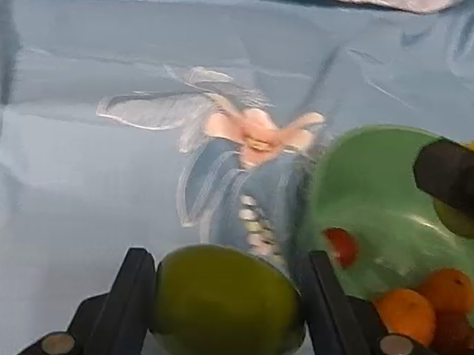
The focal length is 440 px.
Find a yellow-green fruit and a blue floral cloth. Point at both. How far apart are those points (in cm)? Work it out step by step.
Yellow-green fruit: pixel (225, 311), depth ~ 9.6 cm
Blue floral cloth: pixel (79, 88), depth ~ 34.6 cm
Gap across the image ~ 15.4 cm
Depth gap = 34.6 - 9.6 = 25.0 cm
Straight-line distance = sqrt(gap across the image**2 + depth gap**2) = sqrt(15.4**2 + 25.0**2) = 29.4 cm
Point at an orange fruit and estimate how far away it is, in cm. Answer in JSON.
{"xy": [404, 311], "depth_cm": 22.6}
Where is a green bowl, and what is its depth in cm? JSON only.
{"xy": [360, 188], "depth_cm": 31.4}
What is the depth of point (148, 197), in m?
0.30
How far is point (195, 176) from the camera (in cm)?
31.1
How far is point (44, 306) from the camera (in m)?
0.22
